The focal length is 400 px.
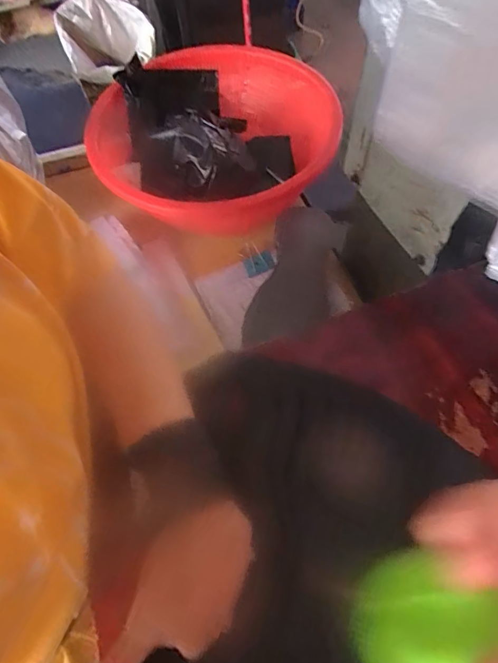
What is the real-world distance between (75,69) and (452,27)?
5.844ft

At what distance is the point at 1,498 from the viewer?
187 millimetres

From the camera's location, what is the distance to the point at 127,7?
157.6 cm

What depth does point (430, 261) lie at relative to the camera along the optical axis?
42.1 centimetres

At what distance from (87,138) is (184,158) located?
149mm

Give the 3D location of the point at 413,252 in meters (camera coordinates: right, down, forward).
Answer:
(0.178, -0.085, 0.438)

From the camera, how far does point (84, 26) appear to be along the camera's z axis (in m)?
1.67

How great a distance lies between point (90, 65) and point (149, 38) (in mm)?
261

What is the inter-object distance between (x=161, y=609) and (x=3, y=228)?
9.16 inches

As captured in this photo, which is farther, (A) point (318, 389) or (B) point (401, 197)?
(B) point (401, 197)

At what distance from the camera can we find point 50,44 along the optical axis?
2.22m

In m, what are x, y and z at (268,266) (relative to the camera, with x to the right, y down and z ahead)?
(0.031, -0.105, 0.654)

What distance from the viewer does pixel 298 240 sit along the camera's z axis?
2.099 feet

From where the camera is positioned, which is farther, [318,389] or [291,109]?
[291,109]

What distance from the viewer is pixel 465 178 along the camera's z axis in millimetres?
272

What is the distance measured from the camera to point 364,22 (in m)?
0.35

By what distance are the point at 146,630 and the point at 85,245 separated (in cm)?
24.2

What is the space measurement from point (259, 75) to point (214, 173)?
0.25 m

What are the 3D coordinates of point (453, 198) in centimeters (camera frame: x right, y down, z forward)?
(17.9, -11.6, 35.4)

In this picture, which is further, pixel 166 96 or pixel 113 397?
pixel 166 96

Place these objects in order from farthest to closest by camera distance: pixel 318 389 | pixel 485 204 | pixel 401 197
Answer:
pixel 401 197 → pixel 318 389 → pixel 485 204

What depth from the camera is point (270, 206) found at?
0.57 metres

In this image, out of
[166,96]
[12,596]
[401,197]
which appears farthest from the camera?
[166,96]
